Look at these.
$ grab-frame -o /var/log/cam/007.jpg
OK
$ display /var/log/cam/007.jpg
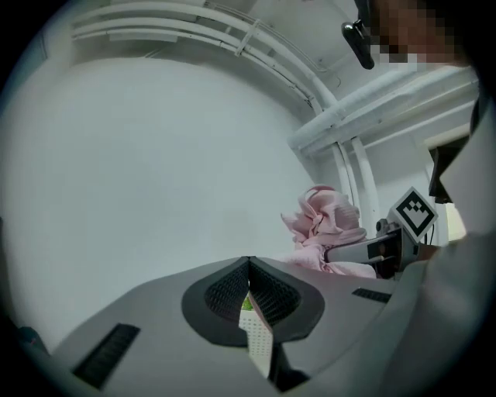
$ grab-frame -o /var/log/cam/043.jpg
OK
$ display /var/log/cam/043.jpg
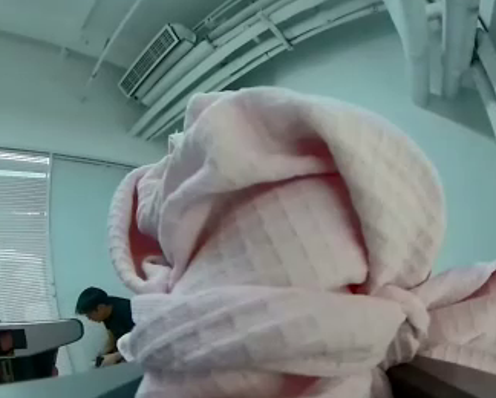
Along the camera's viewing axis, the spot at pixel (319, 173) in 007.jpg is 48 inches out.
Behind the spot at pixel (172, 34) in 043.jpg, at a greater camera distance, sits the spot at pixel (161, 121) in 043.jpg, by 33 inches.
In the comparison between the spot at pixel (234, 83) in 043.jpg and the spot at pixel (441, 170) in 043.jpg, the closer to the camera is the spot at pixel (441, 170) in 043.jpg.
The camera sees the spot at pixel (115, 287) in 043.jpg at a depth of 84 inches.
